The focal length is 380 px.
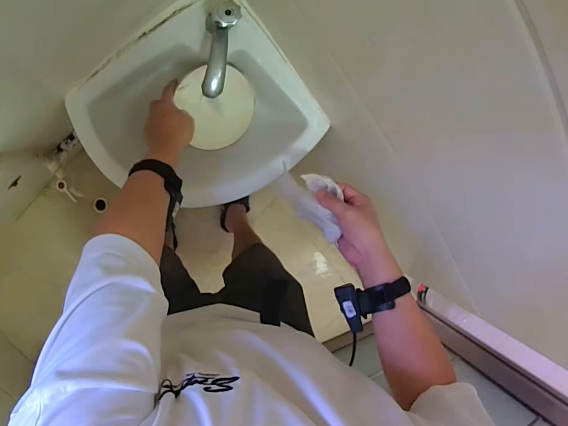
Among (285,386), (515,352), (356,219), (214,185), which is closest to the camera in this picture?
(285,386)

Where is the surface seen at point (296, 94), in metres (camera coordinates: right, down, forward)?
(0.021, -0.198, 0.609)

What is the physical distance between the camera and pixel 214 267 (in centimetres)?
130.8

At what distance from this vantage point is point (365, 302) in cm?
50.6

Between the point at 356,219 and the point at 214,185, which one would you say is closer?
the point at 356,219

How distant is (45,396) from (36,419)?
0.019 meters

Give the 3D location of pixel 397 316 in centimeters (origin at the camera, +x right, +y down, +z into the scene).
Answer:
(15.1, 13.7, 47.2)

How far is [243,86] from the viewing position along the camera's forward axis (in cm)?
62.3

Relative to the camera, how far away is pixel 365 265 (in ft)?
1.681

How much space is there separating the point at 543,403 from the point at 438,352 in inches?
32.96

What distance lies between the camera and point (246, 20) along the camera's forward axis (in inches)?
21.38

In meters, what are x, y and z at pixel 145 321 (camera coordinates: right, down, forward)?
(-0.119, 0.093, 0.300)

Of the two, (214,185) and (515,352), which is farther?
(515,352)

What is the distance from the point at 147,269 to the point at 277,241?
3.294 feet

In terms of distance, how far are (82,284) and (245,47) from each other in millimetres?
432

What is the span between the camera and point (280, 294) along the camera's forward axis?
0.586 m

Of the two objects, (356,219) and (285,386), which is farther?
(356,219)

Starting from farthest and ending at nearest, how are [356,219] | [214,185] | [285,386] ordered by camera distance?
[214,185] → [356,219] → [285,386]

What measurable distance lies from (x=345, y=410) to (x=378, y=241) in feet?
0.838

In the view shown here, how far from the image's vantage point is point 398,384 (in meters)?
0.446

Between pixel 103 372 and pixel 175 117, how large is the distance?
42.0 cm

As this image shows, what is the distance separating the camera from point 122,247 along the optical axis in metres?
0.343

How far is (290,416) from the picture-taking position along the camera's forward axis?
0.906 feet
